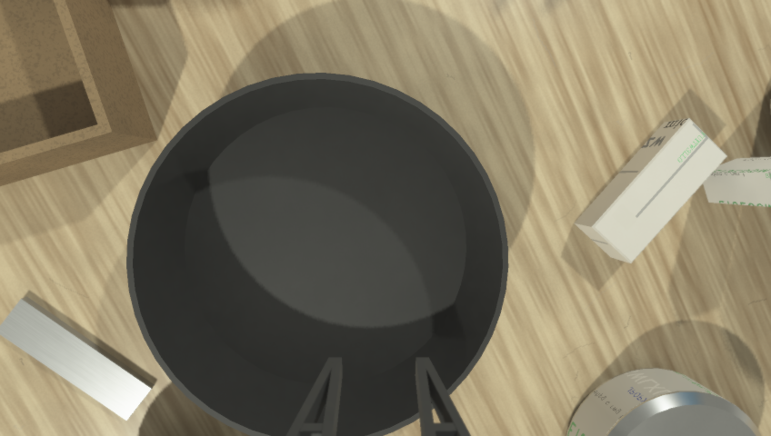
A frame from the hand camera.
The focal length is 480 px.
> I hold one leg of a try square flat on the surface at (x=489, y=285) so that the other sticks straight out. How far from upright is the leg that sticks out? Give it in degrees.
87 degrees
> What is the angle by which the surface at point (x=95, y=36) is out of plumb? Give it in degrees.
0 degrees
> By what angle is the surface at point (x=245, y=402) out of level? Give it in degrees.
87 degrees
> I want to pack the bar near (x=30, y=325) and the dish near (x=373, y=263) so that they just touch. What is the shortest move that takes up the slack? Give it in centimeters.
3.7 centimetres
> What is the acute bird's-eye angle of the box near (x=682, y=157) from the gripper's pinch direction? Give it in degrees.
49 degrees
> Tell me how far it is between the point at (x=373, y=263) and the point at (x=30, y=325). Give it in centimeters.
15.8 centimetres
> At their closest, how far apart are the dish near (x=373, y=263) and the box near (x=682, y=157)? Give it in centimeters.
4.9 centimetres
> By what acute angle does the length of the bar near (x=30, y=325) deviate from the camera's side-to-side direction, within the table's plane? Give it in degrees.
38 degrees
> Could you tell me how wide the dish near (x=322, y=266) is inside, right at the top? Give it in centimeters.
14.0 centimetres
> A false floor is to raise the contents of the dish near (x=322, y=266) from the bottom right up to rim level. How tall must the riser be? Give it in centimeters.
4.3 centimetres
